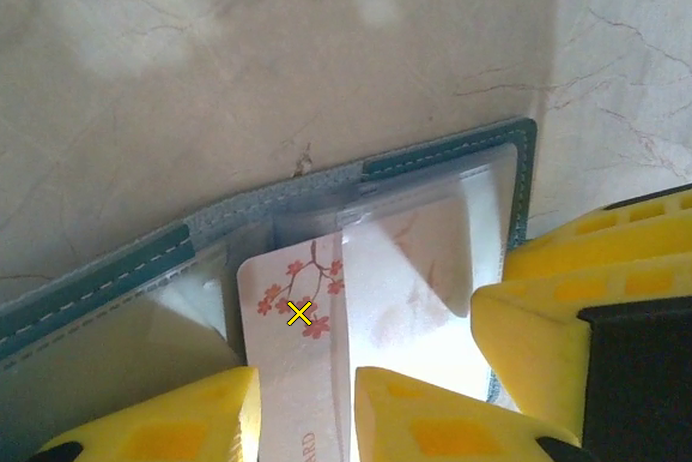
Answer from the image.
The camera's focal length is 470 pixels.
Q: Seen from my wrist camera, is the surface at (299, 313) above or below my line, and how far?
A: Up: 0.013 m
